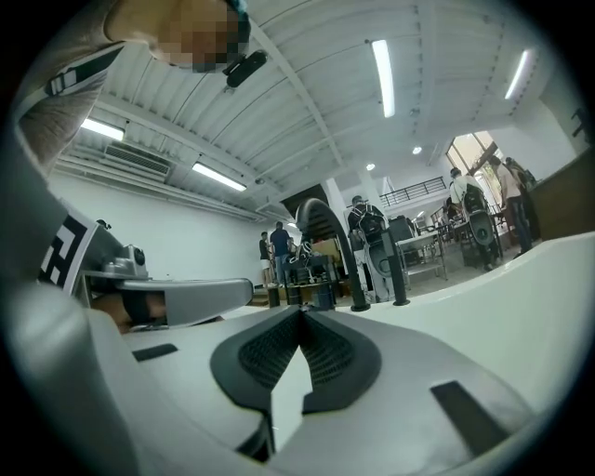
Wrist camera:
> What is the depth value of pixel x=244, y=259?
3.945 meters.
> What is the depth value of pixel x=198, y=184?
2.735 meters.
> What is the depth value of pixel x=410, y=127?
1.991 meters.
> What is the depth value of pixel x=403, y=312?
0.247 meters.
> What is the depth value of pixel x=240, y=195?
3.559 meters.
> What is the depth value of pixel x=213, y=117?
1.466 meters.
